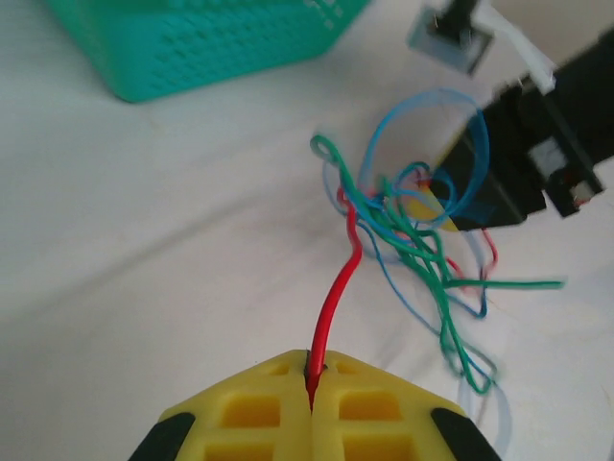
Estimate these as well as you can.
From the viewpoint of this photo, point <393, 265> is 25 cm away.
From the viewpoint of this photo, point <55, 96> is 22 cm away.
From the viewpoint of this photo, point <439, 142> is 34 cm away.
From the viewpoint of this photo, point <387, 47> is 39 cm away.
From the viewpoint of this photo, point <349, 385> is 7 cm away.
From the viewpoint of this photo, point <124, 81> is 22 cm away.
